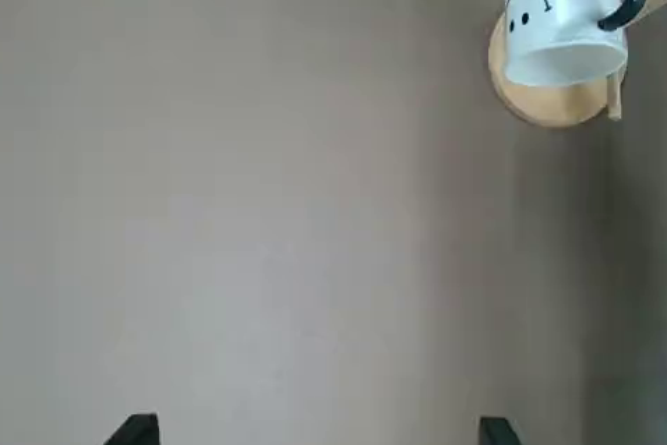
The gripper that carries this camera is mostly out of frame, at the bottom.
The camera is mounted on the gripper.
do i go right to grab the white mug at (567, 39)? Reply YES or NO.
YES.
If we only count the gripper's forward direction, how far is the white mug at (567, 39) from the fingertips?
Approximately 26.1 centimeters.
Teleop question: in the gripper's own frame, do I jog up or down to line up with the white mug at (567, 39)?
Up.
